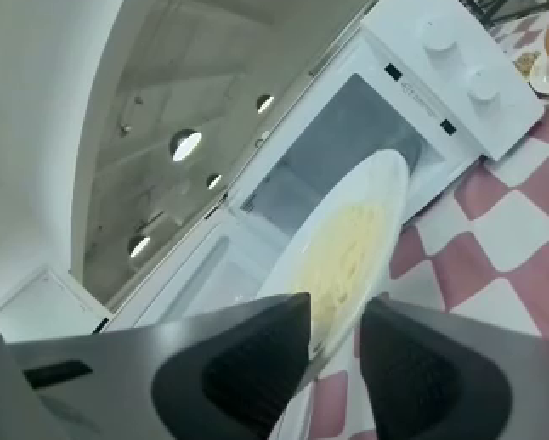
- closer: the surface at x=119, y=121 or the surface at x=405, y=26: surface at x=405, y=26
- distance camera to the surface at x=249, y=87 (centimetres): 422
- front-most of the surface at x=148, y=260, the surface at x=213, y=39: surface at x=213, y=39
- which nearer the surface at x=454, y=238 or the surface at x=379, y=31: surface at x=379, y=31
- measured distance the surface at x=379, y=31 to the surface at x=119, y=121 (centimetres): 363
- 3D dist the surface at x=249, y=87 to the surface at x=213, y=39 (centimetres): 128
